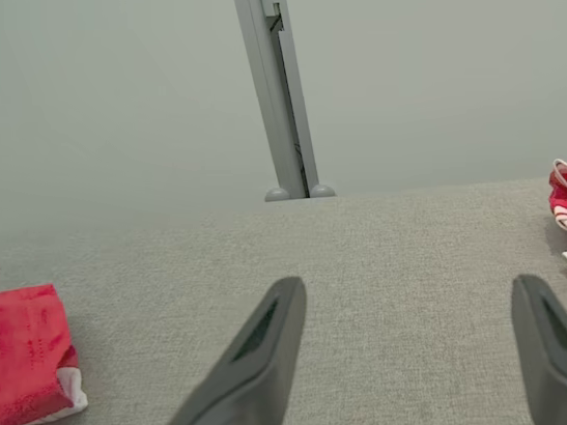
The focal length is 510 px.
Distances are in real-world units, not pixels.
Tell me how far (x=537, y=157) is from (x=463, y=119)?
0.134 metres

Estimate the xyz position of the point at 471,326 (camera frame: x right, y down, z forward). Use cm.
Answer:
(9.8, 6.0, 25.6)

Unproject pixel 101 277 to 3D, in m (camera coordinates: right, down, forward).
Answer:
(-0.124, 0.046, 0.390)

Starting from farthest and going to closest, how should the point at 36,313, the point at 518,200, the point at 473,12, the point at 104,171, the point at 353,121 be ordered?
the point at 104,171 > the point at 353,121 > the point at 473,12 > the point at 518,200 > the point at 36,313

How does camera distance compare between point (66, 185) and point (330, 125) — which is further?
point (66, 185)

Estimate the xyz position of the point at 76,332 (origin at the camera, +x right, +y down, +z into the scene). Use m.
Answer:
(-0.118, 0.071, 0.328)

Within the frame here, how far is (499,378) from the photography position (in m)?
0.221

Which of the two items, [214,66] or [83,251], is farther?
[214,66]

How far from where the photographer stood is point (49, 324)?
28.7 centimetres

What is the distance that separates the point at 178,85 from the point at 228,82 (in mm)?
72

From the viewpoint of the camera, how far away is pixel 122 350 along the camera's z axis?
301mm

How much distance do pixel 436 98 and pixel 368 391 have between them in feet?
1.941

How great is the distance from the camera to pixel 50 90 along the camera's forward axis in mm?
838

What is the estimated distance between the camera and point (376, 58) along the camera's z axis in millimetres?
726

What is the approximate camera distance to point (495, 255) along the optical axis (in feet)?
1.028

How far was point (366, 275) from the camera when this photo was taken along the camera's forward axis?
1.052 feet

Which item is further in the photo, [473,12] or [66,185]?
[66,185]

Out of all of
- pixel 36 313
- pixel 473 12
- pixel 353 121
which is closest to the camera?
pixel 36 313

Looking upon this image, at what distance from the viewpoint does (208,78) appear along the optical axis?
788 millimetres

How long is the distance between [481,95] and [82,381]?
0.637 meters

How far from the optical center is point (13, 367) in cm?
27.1

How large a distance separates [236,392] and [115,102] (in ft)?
2.649

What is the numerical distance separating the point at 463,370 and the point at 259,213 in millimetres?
257
